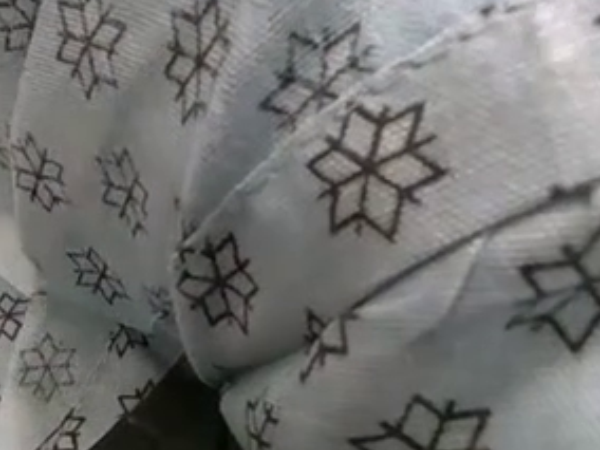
Out of the surface at (383, 94) and the surface at (53, 146), which is closer in?
the surface at (383, 94)
What depth would a depth sensor at the camera report for the surface at (155, 442)? Round it.
roughly 7 centimetres
In the actual world, the surface at (383, 94) is how far from the surface at (53, 146)? Round it.
roughly 6 centimetres
